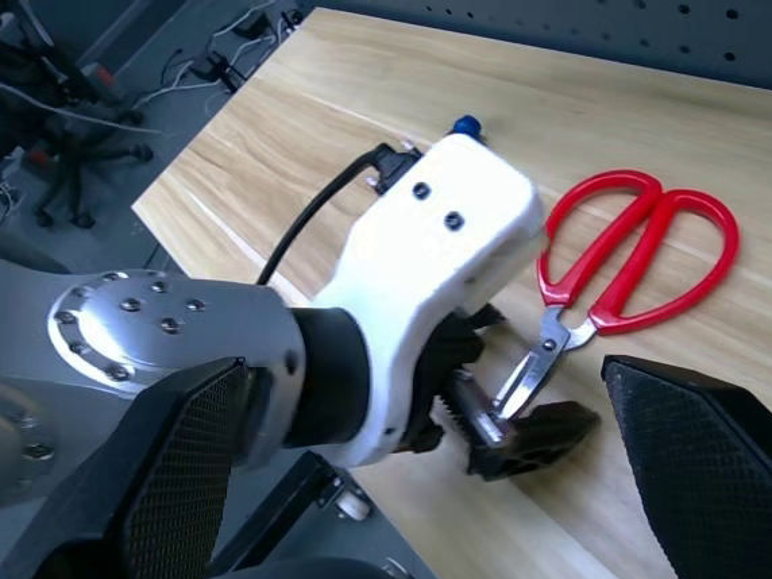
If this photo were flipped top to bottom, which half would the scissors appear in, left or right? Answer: right
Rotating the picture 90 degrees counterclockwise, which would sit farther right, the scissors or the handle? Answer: the handle
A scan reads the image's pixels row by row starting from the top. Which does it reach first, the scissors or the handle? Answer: the scissors
